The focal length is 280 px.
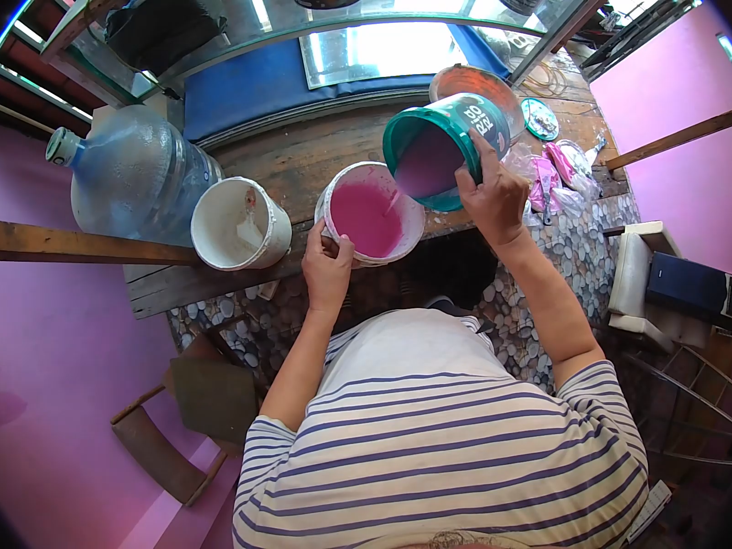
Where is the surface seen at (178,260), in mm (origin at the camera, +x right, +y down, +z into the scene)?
(-419, -31, 527)

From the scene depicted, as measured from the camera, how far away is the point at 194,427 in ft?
3.11

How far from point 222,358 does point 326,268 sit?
27.46 inches

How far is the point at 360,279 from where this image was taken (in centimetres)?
138.6

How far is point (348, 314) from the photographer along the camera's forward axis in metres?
1.36

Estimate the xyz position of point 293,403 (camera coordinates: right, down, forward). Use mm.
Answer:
(-107, 191, 377)

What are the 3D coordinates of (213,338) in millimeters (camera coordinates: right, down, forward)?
(-572, 241, 925)

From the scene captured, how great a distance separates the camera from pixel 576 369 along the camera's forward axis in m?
0.30

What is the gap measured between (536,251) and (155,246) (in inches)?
25.96

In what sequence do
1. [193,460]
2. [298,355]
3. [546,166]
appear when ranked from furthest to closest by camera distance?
[193,460]
[546,166]
[298,355]

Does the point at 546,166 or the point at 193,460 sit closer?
the point at 546,166

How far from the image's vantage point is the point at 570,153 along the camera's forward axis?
69.8 centimetres

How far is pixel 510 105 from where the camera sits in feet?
1.83

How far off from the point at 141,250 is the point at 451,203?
0.56 metres

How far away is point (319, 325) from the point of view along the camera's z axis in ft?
1.33

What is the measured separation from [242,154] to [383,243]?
1.465ft

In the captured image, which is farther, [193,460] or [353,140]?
[193,460]

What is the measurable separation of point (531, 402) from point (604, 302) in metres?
1.96

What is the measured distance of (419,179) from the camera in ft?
1.48

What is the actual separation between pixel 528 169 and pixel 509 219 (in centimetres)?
41.2

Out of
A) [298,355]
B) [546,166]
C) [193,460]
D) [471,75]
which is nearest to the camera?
[298,355]

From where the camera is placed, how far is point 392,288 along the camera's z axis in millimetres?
1351
